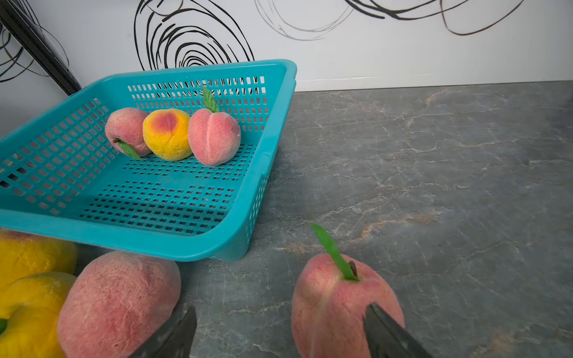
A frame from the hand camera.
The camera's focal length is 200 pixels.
forward distance from the gripper tips along the tool axis to the yellow peach at (166, 123) - 22.4 cm
the pink peach at (213, 128) height off gripper centerline, wrist view - up by 2.4 cm
the basket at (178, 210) offset left or right of the fingertips - left by 13.8 cm
the yellow peach at (166, 123) side relative to gripper (left/right) - left
